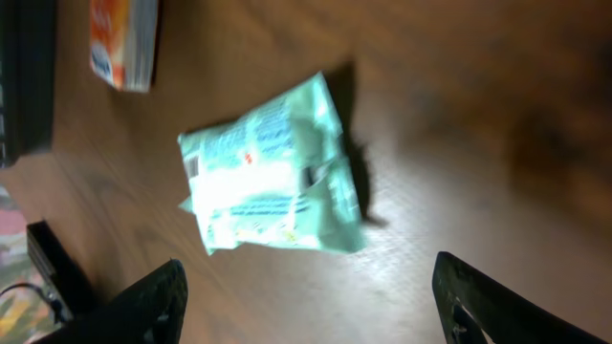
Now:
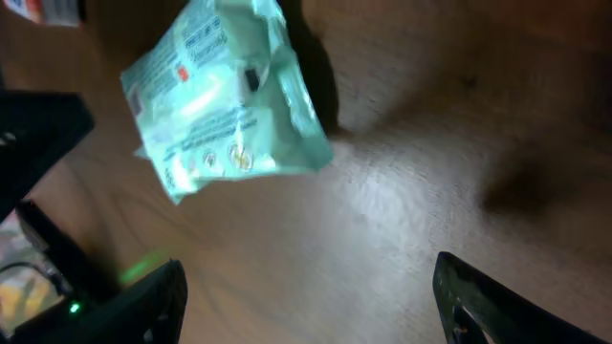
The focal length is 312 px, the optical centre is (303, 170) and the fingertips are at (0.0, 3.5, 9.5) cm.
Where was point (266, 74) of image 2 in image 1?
[321, 172]
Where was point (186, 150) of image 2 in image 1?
[234, 216]
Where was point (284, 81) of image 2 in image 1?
[334, 180]
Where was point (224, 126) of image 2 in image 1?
[278, 206]
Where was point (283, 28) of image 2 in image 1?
[338, 139]
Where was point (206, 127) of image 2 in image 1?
[259, 203]
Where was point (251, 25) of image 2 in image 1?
[312, 135]
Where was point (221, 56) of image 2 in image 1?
[286, 155]
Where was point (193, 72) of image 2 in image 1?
[259, 160]
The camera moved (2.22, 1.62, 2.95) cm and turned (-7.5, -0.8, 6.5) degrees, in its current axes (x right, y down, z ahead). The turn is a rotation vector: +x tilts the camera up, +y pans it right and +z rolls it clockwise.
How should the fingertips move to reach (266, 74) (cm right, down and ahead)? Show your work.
Same point in image 1: (321, 172)
Lens distortion: small
With the camera's turn undone = (321, 172) rotated by (7.5, 0.8, -6.5) degrees = (323, 129)
Disparity in x = 323 - 266 = 57 px
Pixels from centre = 323 - 303 = 20 px
Depth = (focal length × move right - pixels from centre × move ahead) / disparity = (312 × 2.22 - 20 × 2.95) / 57 = (692.64 - 59) / 57 = 633.64 / 57 = 11.1 cm
Right of the camera = (x - centre x) × depth / focal length = (266 - 303) × 11.1 / 312 = -1.3 cm
Down from the camera = (y - centre y) × depth / focal length = (74 - 170) × 11.1 / 312 = -3.4 cm
From the fingertips = (right, down, depth) - fingertips = (-1.3, -3.4, 11.1) - (0.0, 3.5, 9.5) = (-1.3, -6.9, 1.6) cm
Would closing now pinch that exact spot? no
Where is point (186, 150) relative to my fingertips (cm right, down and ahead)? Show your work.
Same point in image 1: (234, 216)
Lens distortion: small
With the camera's turn undone = (234, 216) rotated by (7.5, 0.8, -6.5) degrees = (243, 182)
Disparity in x = 243 - 186 = 57 px
Pixels from centre = 243 - 303 = -60 px
Depth = (focal length × move right - pixels from centre × move ahead) / disparity = (312 × 2.22 - (-60) × 2.95) / 57 = (692.64 - (-177)) / 57 = 869.64 / 57 = 15.3 cm
Right of the camera = (x - centre x) × depth / focal length = (186 - 303) × 15.3 / 312 = -5.7 cm
Down from the camera = (y - centre y) × depth / focal length = (150 - 170) × 15.3 / 312 = -1.0 cm
From the fingertips = (right, down, depth) - fingertips = (-5.7, -1.0, 15.3) - (0.0, 3.5, 9.5) = (-5.7, -4.5, 5.8) cm
Would closing now pinch that exact spot? no
